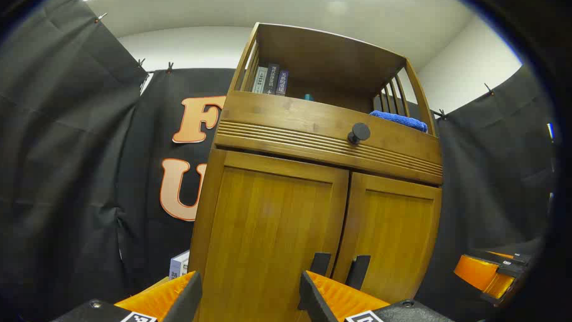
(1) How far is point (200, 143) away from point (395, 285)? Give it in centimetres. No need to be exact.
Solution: approx. 97 centimetres
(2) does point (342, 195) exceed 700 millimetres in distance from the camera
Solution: no
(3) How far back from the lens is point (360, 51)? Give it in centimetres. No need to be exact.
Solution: approx. 60 centimetres
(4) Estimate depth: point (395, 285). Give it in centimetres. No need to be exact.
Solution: approx. 31 centimetres
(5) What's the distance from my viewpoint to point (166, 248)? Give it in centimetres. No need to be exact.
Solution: approx. 78 centimetres
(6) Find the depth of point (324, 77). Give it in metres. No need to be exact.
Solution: approx. 0.77 metres
